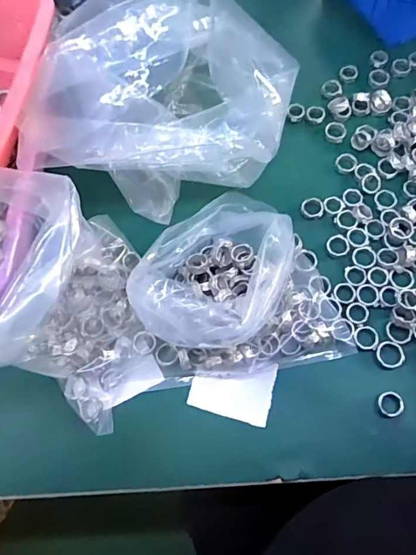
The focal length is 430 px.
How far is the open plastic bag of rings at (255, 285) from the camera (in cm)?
37.8
